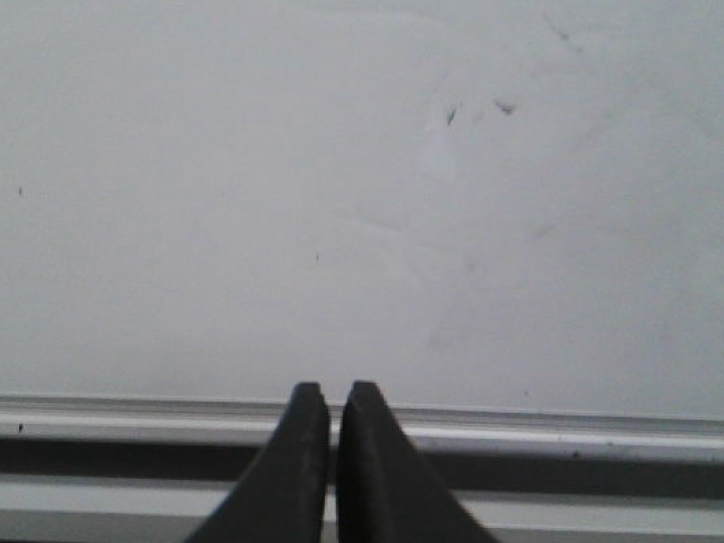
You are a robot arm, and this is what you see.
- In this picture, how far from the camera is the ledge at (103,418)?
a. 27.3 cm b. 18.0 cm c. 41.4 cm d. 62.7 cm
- a
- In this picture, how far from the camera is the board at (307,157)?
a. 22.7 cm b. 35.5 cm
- a
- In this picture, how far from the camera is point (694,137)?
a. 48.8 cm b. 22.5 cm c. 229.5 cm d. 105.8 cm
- b
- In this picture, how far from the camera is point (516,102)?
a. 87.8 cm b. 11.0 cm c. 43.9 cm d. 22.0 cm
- d
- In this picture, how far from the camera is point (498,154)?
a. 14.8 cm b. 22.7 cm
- b
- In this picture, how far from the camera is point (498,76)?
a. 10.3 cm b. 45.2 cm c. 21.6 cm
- c
